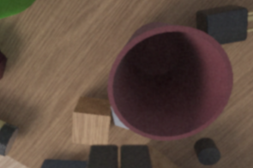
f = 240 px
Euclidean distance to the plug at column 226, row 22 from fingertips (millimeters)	144
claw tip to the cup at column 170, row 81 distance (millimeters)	134
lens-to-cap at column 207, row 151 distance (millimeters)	250
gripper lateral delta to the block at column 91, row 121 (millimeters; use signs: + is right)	-25
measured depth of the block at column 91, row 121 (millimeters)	222
